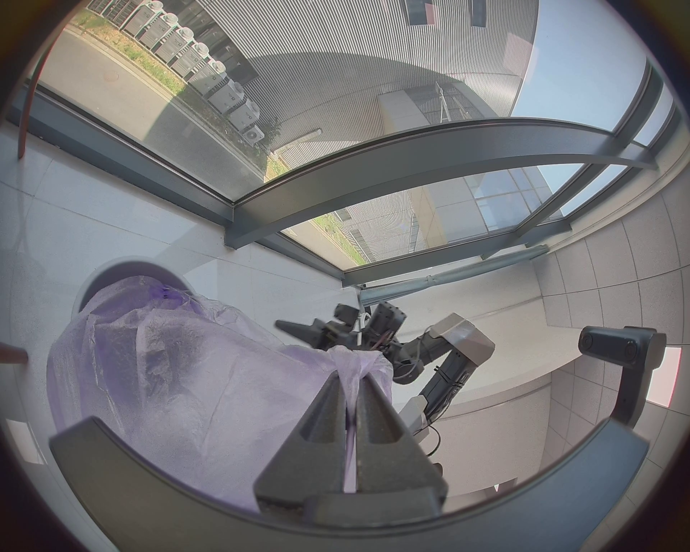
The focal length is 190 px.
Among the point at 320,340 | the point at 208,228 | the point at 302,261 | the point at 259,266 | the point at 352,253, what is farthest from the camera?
the point at 352,253

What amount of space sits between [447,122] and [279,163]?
0.56 metres

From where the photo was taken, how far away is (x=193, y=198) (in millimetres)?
469

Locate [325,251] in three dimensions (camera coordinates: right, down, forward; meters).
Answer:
(-0.149, -0.195, 1.408)

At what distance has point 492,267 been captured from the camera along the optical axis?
2.17m

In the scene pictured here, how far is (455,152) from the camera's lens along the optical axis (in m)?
0.43

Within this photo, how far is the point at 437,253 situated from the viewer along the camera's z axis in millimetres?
1794

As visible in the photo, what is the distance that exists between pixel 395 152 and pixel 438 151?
12.6 centimetres

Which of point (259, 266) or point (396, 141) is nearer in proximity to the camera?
point (396, 141)

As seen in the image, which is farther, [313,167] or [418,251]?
[418,251]

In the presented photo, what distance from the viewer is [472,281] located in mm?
2543

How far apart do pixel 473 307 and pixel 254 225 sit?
3038 millimetres

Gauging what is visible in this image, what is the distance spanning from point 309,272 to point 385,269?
91.5 cm

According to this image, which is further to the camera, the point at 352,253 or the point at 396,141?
the point at 352,253

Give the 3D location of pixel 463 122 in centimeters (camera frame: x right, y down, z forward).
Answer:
(37.6, -49.3, 42.5)

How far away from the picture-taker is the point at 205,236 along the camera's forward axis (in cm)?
55.4

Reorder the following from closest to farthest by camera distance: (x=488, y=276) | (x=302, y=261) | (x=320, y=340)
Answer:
1. (x=320, y=340)
2. (x=302, y=261)
3. (x=488, y=276)

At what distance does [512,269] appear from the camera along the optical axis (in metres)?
2.36

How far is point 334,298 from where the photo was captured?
5.637 feet

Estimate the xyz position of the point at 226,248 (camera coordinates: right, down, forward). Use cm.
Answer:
(-45.6, -10.8, 64.1)

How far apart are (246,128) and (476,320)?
10.694 feet

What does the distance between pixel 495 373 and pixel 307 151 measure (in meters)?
3.61

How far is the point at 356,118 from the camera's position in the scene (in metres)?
0.43
